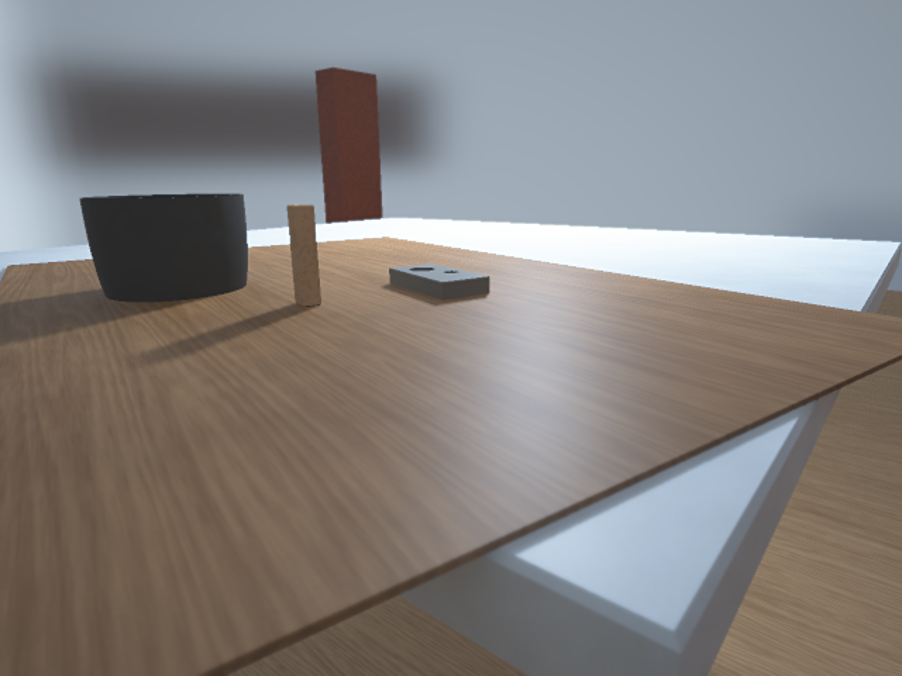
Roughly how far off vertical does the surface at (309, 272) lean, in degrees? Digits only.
0

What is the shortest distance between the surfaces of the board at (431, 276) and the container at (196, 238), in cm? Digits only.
9.9

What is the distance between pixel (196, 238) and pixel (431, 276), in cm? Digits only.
14.7

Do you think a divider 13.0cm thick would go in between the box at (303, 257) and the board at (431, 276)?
no

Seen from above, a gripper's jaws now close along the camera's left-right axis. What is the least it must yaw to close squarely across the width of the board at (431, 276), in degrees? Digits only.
33

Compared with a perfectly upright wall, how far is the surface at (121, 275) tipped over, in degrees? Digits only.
6

